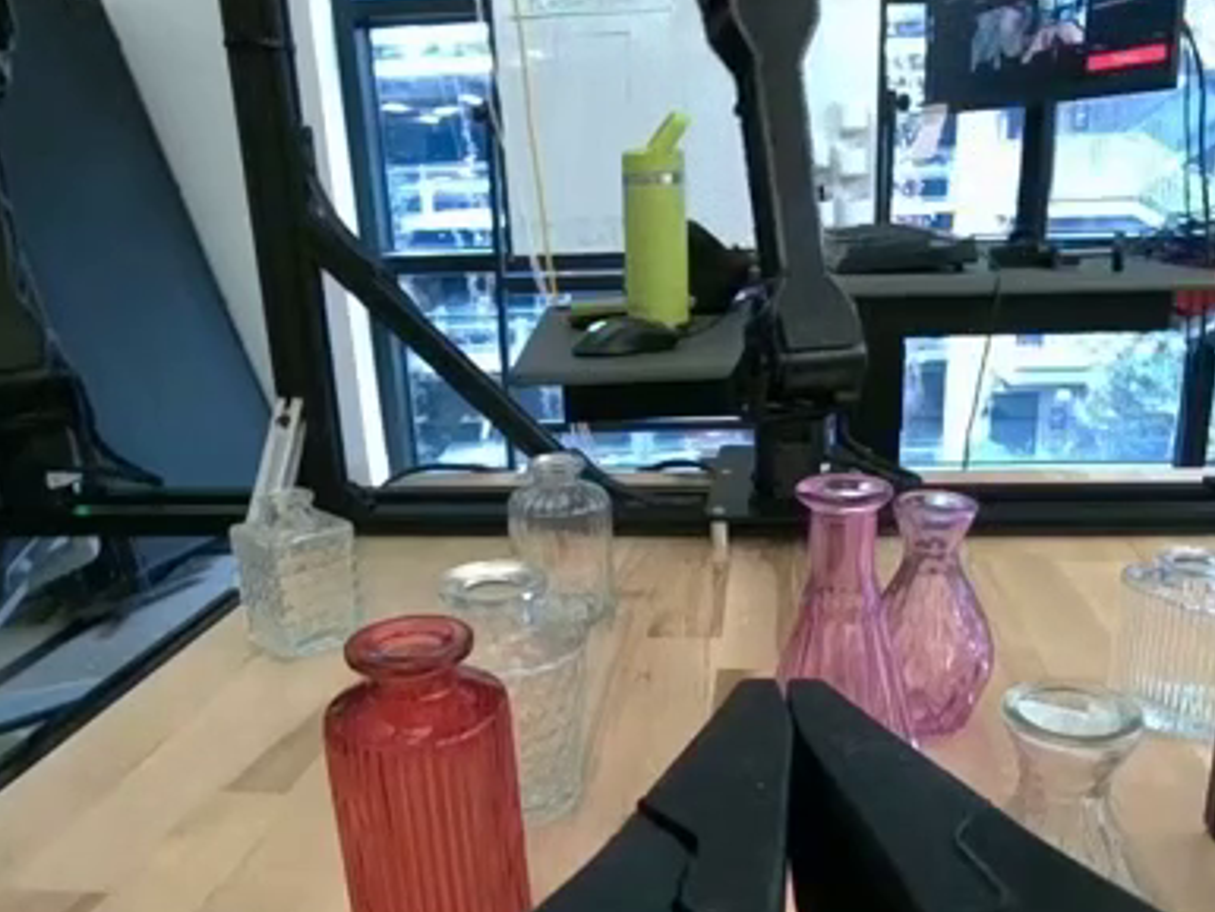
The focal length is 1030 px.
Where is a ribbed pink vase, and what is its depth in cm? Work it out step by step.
Pixel: (942, 635)
Edge pixels: (923, 489), (951, 731)
Size in pixels = √((951 − 923)² + (731 − 489)²) = 244 px
True size ≈ 11.4 cm
Distance = focal length × true size ÷ size in pixels = 1030 × 11.4 ÷ 244 = 48.1 cm
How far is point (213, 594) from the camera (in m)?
0.683
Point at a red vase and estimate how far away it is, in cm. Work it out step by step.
Pixel: (414, 727)
Edge pixels: (333, 788), (512, 768)
Size in pixels = √((512 − 333)² + (788 − 768)²) = 180 px
True size ≈ 4.8 cm
Distance = focal length × true size ÷ size in pixels = 1030 × 4.8 ÷ 180 = 27.5 cm
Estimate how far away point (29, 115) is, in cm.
264.6
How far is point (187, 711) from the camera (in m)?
0.527
